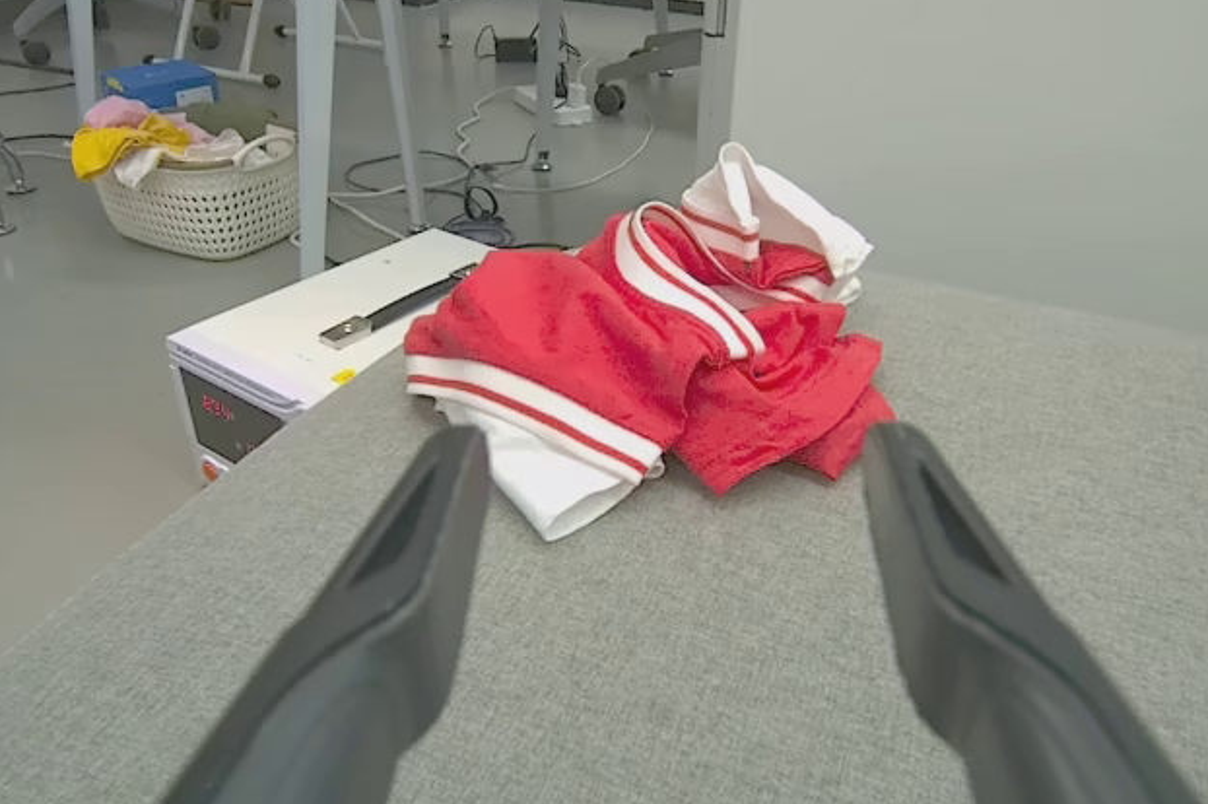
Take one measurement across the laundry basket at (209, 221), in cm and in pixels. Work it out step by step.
Physical size: about 13.3 cm
Opposite edges: (195, 166), (219, 260)
Size in pixels = sqrt((219 - 195)^2 + (260 - 166)^2) = 97 px
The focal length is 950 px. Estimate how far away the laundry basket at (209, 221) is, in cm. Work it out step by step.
Depth = focal length * physical size / size in pixels = 950 * 13.3 / 97 = 130.3 cm
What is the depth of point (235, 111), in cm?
148.1
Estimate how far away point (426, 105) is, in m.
2.10
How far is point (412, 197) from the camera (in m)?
1.45
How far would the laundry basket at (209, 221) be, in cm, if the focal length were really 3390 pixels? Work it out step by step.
Depth = focal length * physical size / size in pixels = 3390 * 13.3 / 97 = 464.8 cm
